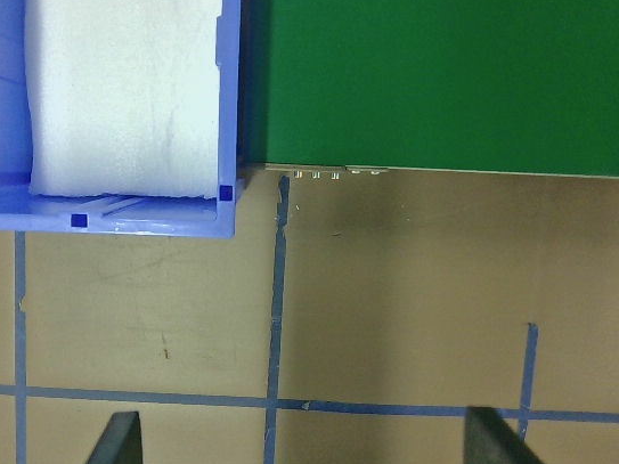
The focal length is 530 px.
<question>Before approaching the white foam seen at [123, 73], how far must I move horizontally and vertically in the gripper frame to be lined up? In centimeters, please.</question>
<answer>Shift 12 cm to the left and 16 cm up.</answer>
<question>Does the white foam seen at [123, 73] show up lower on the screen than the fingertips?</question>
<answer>No.</answer>
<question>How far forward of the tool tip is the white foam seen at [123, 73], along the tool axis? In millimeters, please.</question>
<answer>About 291 mm along the axis.</answer>
